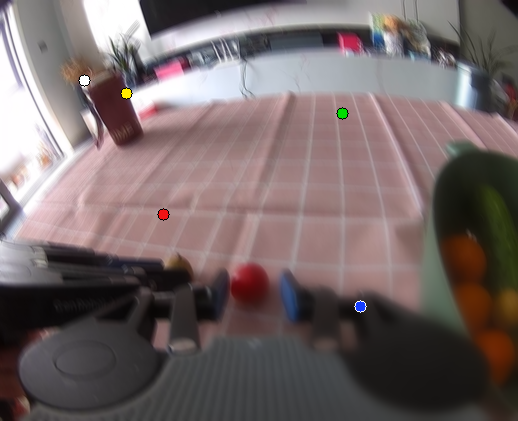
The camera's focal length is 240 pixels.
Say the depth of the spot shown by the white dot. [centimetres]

158.9 cm

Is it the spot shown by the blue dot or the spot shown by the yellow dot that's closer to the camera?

the spot shown by the blue dot

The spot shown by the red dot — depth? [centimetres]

26.4 cm

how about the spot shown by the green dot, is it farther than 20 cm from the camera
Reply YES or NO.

YES

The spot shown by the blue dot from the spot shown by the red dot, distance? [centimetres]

23.7 cm

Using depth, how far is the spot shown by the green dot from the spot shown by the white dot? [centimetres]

241.6 cm

